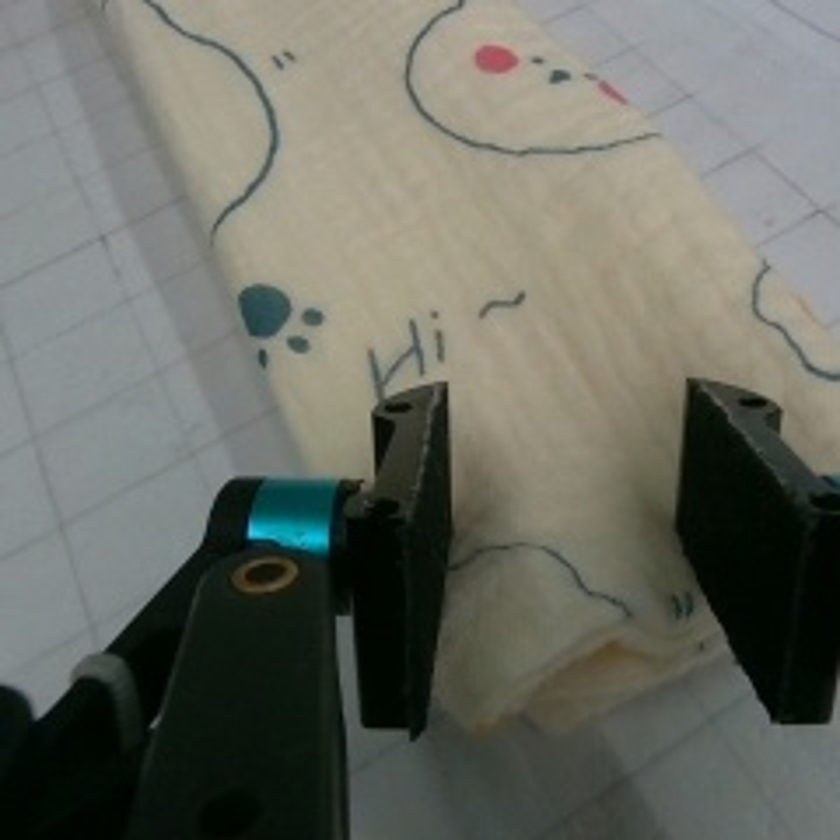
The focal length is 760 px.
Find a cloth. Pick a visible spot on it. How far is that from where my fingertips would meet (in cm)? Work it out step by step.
Where the fingertips would meet: pixel (549, 463), depth: about 11.2 cm
Cloth: pixel (470, 236), depth: about 12.7 cm
Forward = object depth - fingertip depth = 12.7 - 11.2 = 1.5 cm
Right of the fingertips: about -1.2 cm
Down from the fingertips: about -3.7 cm
Distance = sqrt(forward^2 + right^2 + down^2) = sqrt(1.5^2 + (-1.2)^2 + (-3.7)^2) = 4.2 cm
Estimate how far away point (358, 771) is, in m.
0.101
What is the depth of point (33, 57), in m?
0.187
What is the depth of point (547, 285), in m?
0.119
